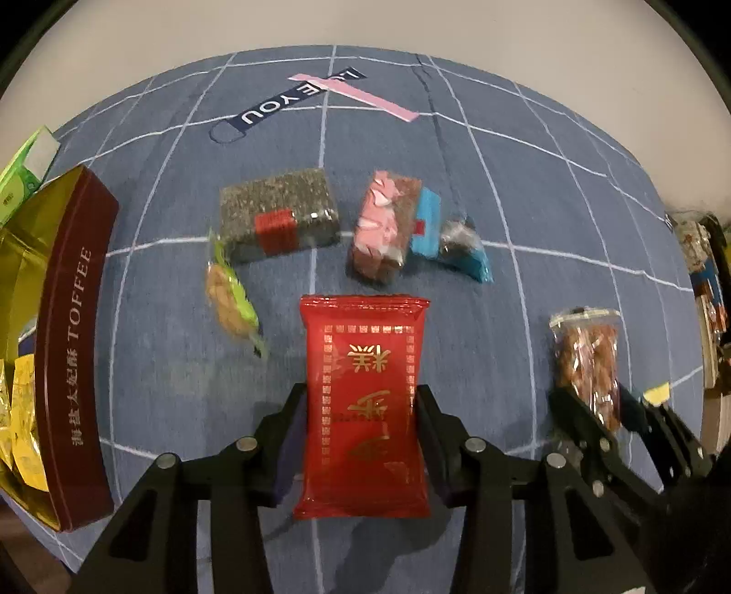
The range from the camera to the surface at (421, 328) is 112 millimetres.
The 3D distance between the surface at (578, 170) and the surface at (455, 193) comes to 196 millimetres.
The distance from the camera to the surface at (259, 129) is 172 millimetres.
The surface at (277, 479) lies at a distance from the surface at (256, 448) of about 12 millimetres.
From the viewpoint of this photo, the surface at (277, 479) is 66 millimetres away.
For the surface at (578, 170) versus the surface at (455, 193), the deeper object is the surface at (578, 170).
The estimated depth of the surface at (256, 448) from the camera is 73 millimetres.
